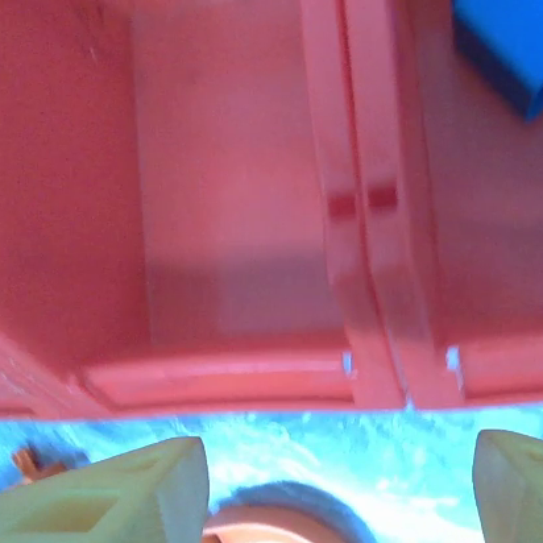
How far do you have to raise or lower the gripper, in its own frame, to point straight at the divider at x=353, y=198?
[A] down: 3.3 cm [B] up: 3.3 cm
B
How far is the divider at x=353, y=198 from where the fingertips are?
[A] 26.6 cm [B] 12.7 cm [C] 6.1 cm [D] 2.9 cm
C
